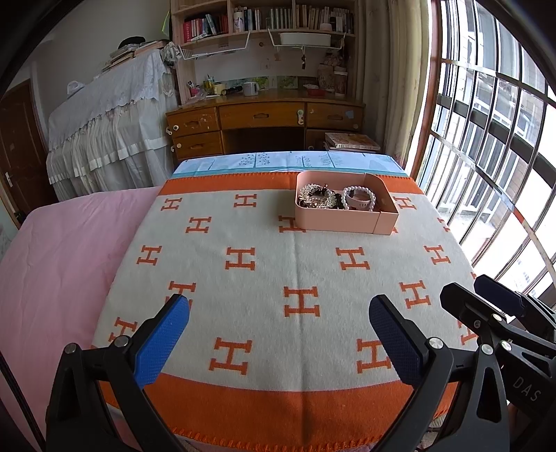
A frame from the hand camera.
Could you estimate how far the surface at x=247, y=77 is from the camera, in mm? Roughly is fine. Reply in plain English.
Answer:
Estimated at 1290 millimetres.
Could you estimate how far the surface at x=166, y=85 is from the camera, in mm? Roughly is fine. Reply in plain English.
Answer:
Estimated at 1033 millimetres.
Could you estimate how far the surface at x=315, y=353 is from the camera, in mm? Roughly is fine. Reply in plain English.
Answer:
Estimated at 219 millimetres.
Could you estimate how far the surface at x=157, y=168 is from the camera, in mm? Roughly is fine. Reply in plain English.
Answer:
Estimated at 1205 millimetres.
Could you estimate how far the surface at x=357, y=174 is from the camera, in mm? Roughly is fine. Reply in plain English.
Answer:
Estimated at 407 millimetres.
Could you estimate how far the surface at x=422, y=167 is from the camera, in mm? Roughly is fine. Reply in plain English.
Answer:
Estimated at 867 millimetres.
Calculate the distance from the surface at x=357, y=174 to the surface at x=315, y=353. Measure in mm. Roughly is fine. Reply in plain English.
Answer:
Around 345 millimetres.
